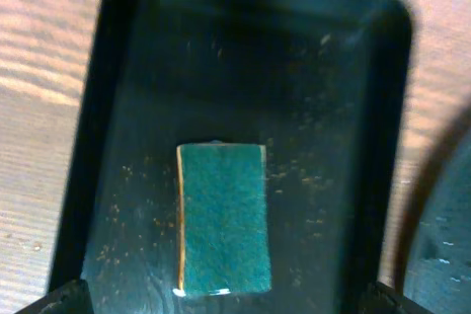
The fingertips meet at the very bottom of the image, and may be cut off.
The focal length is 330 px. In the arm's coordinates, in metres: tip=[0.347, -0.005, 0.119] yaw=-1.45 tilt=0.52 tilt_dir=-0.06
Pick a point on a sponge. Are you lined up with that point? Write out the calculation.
Sponge: pixel (224, 219)
Going straight down, the gripper lands at: (208, 249)
Offset right in the image ≈ 0.009 m
Offset up in the image ≈ 0.017 m
Image right, in the arm's axes = (cos(yaw), sin(yaw)) = (cos(-1.45), sin(-1.45)) = (0.121, -0.993)
Image up, in the arm's axes = (-sin(yaw), cos(yaw)) = (0.993, 0.121)
Move = offset right · image right + offset up · image up = 0.009 · (0.121, -0.993) + 0.017 · (0.993, 0.121) = (0.018, -0.007) m
Goal = tip + move = (0.347, -0.005) + (0.018, -0.007) = (0.365, -0.012) m
Length of the move = √(0.018² + (-0.007)²) = 0.019 m
Lined up (within 0.02 m)? 0.019 < 0.02, so yes
